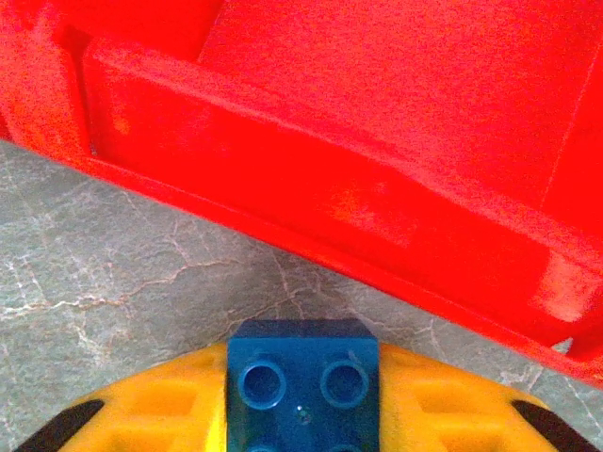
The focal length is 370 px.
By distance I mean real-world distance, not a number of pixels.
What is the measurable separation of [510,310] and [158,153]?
6.3 centimetres

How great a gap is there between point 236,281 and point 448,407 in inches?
2.20

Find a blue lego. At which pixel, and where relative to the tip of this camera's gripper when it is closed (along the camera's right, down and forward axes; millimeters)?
[303, 384], offset (-1, -3, -19)

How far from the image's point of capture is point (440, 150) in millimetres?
96

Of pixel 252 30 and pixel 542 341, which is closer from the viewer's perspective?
pixel 542 341

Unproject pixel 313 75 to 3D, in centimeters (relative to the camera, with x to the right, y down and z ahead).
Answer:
(0.2, -3.9, 9.7)

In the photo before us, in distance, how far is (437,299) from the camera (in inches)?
2.46

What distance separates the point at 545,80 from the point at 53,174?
0.134m

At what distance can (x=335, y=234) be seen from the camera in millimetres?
60

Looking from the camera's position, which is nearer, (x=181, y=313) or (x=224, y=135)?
(x=224, y=135)

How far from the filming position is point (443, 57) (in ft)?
0.321

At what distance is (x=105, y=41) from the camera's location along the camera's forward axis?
5.1 cm

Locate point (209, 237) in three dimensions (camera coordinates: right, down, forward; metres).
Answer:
(-0.025, 0.004, 0.096)

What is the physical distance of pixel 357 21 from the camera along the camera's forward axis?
98 mm

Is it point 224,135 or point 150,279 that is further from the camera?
point 150,279

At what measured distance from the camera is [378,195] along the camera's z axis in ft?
0.178

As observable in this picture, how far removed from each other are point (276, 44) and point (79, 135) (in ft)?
0.192

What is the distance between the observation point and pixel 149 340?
0.094 meters
